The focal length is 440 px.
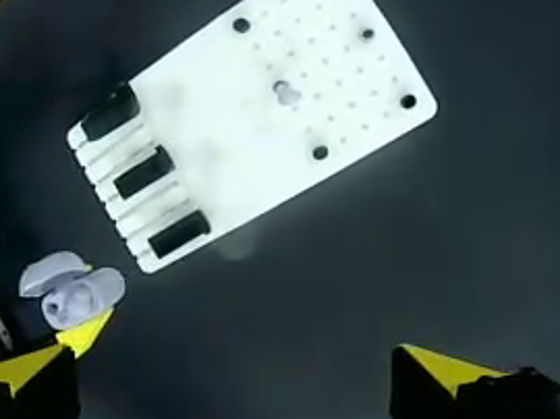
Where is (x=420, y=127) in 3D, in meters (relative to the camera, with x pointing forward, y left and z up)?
(0.333, -0.112, 0.064)

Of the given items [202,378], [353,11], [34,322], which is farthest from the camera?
[202,378]

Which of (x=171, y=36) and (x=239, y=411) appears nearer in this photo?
(x=171, y=36)

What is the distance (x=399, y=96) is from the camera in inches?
12.79

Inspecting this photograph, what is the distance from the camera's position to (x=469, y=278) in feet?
1.16

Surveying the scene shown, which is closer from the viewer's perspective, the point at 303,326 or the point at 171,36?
the point at 171,36

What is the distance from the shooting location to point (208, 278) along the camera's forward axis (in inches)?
15.61

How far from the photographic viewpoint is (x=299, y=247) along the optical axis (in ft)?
1.23

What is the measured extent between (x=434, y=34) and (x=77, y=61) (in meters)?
0.32

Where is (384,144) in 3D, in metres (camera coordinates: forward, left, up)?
(0.341, -0.084, 0.052)

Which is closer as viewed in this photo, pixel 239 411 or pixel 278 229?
pixel 278 229

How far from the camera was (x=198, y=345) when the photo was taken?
0.41 metres

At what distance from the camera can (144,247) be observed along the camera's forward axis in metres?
0.40

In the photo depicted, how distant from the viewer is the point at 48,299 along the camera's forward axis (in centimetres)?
22.7

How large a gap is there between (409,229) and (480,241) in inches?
2.51

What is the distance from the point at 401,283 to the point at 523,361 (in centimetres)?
15.7

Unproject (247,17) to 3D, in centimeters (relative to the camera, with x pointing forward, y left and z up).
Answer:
(33.1, 2.4, 15.5)

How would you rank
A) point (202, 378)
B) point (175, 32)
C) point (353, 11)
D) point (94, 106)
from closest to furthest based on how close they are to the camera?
point (353, 11), point (175, 32), point (94, 106), point (202, 378)

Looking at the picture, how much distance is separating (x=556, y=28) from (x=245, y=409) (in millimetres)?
465

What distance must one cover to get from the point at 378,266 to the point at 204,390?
22.3 cm

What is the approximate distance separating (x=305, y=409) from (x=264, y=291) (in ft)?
0.45

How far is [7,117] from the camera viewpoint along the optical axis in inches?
15.79

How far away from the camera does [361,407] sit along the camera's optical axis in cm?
40.0
